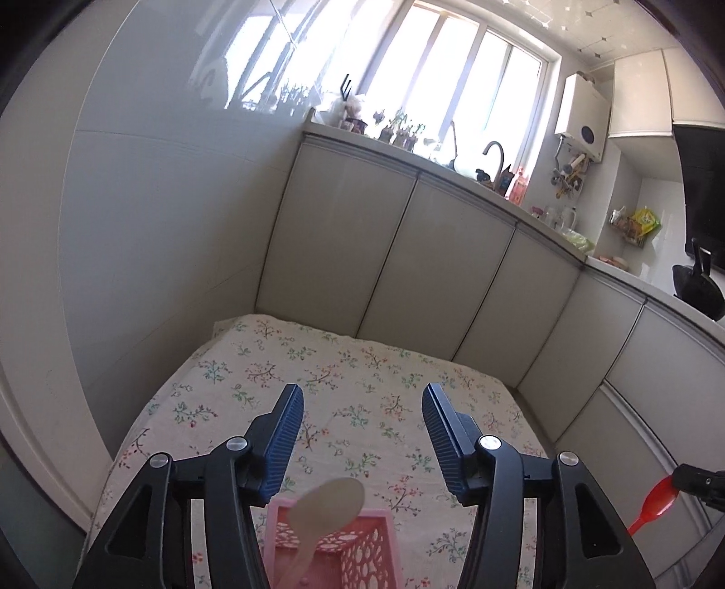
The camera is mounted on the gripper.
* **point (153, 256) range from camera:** 321 millimetres
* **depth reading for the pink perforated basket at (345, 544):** 163 millimetres
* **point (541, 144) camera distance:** 1162 millimetres
